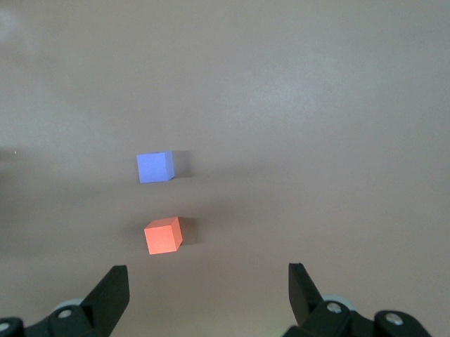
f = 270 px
**Would a small rightward shift of the gripper, as seen by the wrist camera, take it away from or toward the orange block at (163, 232)?**
away from

**If a hand at the photo's centre reaches for the blue block at (155, 166), does it go left or right?**
left

**In a sideways sweep starting at the far right edge of the camera view, does the gripper line up with the blue block at (155, 166) after or before its current spot?**
after

